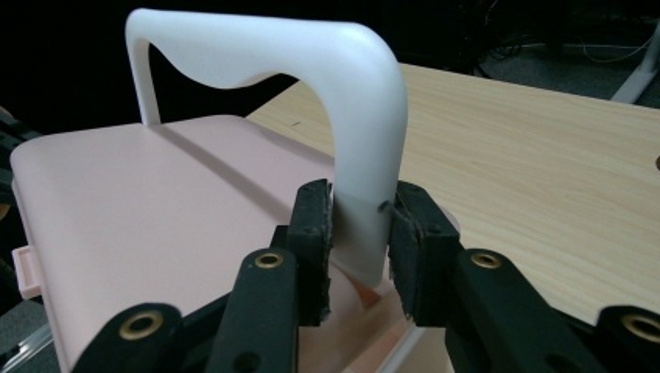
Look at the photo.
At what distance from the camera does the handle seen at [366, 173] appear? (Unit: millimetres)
About 85 mm

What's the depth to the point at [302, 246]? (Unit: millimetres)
About 73 mm

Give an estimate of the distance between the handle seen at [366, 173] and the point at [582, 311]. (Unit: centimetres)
About 26.6 cm

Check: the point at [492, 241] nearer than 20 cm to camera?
No

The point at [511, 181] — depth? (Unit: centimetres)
About 35.5 cm

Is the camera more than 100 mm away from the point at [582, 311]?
Yes

